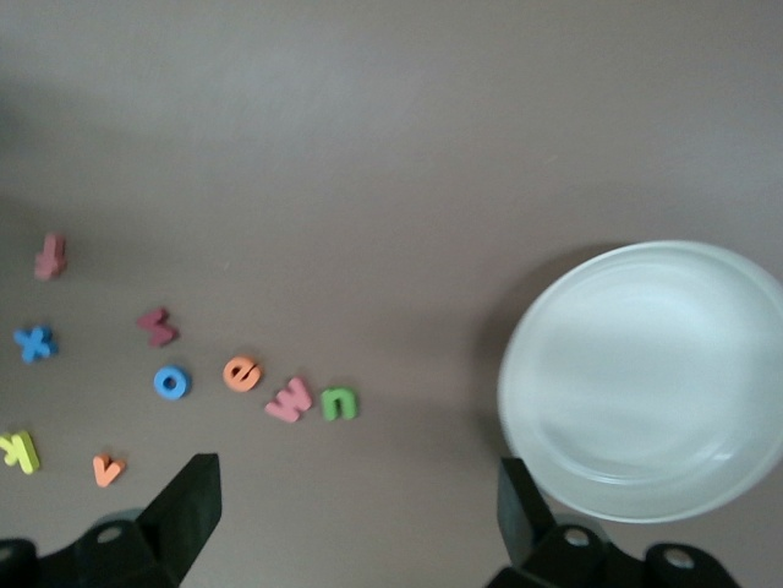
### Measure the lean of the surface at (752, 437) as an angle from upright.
64 deg

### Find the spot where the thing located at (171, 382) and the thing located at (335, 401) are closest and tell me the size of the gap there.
4.0 inches

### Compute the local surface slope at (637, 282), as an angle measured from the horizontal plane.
9 deg

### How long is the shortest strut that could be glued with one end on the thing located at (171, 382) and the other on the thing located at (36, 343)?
3.2 inches

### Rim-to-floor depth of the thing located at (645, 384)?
0.7 inches

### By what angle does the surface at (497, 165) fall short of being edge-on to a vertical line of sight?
90 deg

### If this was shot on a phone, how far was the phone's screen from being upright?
79 deg

